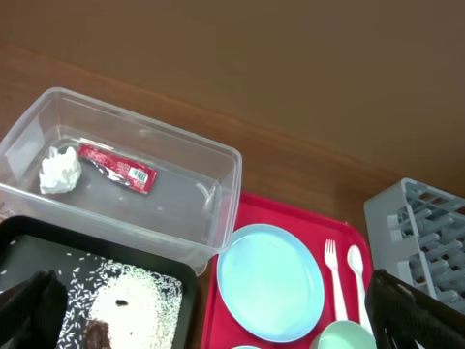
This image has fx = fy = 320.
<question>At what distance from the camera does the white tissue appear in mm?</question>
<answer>451 mm.</answer>
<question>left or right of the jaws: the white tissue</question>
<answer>Left.</answer>
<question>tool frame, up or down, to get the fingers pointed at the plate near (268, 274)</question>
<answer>Down.</answer>
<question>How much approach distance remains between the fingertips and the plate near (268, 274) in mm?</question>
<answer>318 mm.</answer>
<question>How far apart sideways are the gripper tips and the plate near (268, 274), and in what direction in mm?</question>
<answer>Right: 84 mm.</answer>
